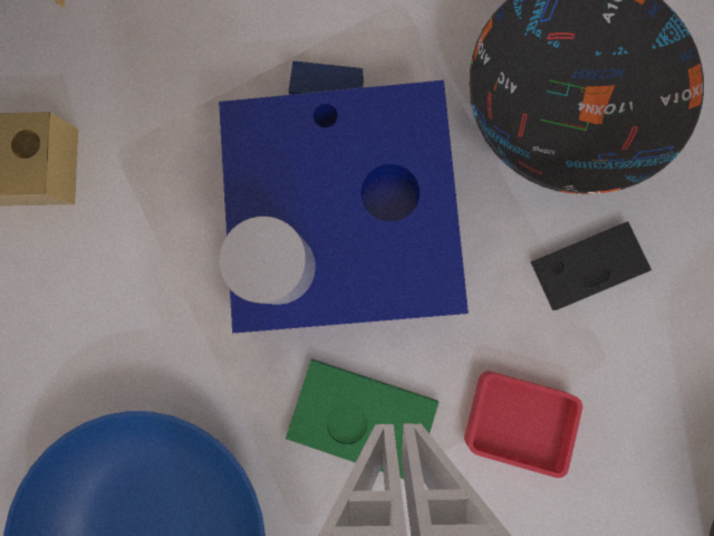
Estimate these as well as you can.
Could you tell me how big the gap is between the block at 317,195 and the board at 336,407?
roughly 2.4 cm
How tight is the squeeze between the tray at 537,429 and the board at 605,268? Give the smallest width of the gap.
roughly 5.4 cm
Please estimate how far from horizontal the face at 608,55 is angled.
roughly 48°
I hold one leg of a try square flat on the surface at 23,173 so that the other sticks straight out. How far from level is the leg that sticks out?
roughly 90°
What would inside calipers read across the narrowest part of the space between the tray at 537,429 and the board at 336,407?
roughly 2.4 cm
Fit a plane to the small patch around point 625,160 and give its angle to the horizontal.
roughly 51°
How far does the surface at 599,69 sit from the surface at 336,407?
roughly 31.3 cm
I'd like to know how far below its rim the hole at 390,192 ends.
roughly 2.4 cm
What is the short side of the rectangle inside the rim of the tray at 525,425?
roughly 5.0 cm
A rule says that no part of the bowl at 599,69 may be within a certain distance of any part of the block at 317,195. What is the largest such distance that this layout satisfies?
roughly 1.5 cm
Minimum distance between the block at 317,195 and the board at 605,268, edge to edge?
roughly 5.9 cm
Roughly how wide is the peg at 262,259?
roughly 4.8 cm
